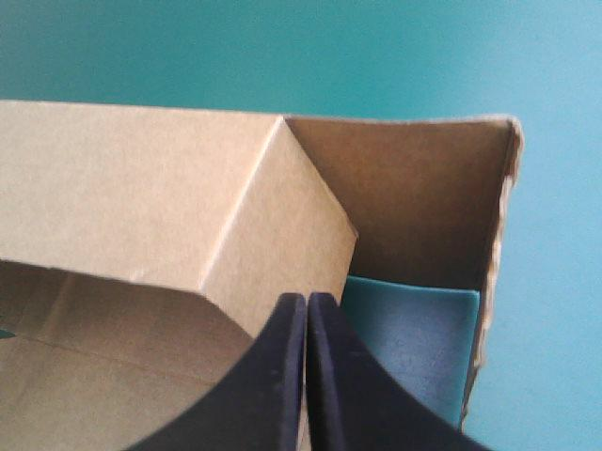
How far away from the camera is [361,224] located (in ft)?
0.946

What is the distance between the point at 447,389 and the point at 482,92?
0.254m

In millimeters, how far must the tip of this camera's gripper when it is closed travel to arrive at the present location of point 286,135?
114

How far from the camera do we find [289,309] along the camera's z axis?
10.6 centimetres

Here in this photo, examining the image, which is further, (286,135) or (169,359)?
(169,359)

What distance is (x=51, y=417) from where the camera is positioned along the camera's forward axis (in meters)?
0.377

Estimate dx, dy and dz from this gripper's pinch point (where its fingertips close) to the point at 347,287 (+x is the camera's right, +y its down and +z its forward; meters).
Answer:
(0.036, 0.035, 0.245)

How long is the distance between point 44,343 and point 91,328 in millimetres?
45

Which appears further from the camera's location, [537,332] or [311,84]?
[311,84]

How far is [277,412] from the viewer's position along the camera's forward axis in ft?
0.224

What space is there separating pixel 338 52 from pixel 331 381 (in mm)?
441

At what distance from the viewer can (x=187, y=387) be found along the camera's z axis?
360 mm

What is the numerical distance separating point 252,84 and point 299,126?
0.286 metres

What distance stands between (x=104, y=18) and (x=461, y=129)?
1.776 feet

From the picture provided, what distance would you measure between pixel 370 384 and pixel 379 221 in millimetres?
206

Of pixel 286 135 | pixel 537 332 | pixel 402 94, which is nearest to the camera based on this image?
pixel 286 135

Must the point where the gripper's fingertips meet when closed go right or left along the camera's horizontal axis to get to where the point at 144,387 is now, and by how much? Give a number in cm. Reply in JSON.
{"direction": "left", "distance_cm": 12.3}

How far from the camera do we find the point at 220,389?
76mm

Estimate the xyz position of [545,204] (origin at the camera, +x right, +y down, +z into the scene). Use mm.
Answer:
(188, 1, 360)

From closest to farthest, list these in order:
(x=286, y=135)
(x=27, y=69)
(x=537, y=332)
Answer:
1. (x=286, y=135)
2. (x=537, y=332)
3. (x=27, y=69)

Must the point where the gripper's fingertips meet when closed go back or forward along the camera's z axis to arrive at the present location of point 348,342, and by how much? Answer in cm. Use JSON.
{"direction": "back", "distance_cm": 3.0}

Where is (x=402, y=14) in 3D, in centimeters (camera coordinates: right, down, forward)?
(10.6, -19.6, 48.3)

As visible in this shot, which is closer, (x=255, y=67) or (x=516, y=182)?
(x=516, y=182)

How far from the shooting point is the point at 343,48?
478mm

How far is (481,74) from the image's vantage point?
0.426 metres

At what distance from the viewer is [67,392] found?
1.256 feet

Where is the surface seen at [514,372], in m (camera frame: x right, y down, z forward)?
(0.144, 0.114, 0.316)
